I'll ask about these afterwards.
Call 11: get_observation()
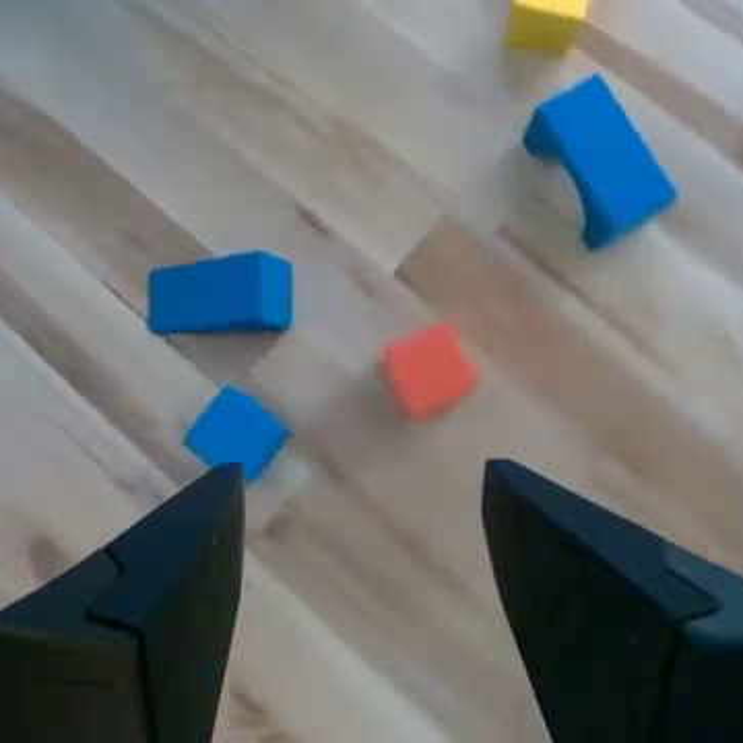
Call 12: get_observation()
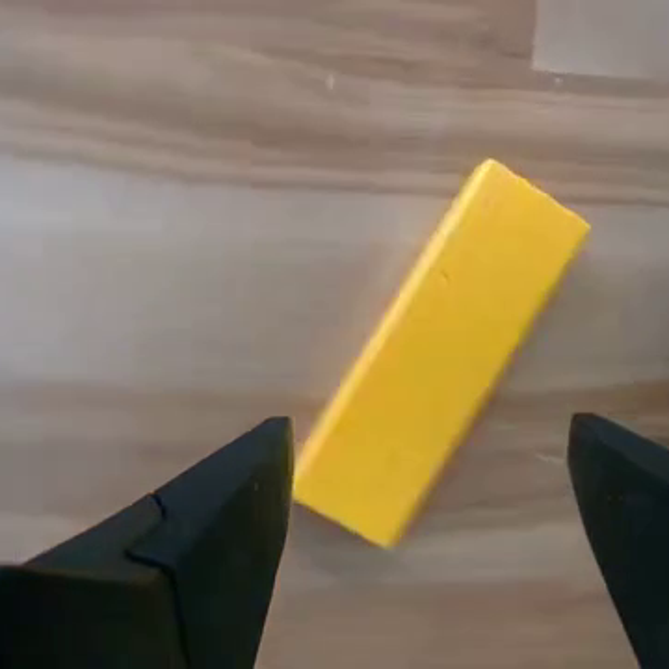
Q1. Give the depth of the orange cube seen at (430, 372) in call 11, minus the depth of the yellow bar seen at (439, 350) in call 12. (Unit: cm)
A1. 12.3 centimeters

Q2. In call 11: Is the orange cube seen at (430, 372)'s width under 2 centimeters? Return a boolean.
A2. False

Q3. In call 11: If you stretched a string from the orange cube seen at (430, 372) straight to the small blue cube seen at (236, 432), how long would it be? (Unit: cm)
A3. Approximately 8.0 centimeters

